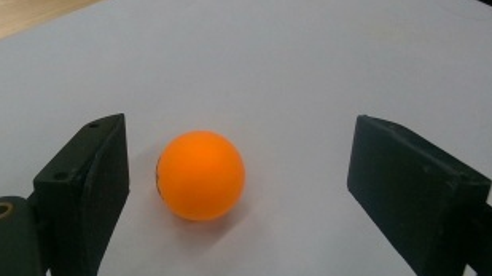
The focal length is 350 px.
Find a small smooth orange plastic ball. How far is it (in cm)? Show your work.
Pixel: (199, 165)
Edges: (156, 175), (244, 175)
Size in the image = 244 − 156 = 88 px
Actual size ≈ 3.8 cm
Depth = focal length × actual size / size in the image = 350 × 3.8 / 88 = 15.1 cm
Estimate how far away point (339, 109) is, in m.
0.223
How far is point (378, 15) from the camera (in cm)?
30.0
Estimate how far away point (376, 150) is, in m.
0.092
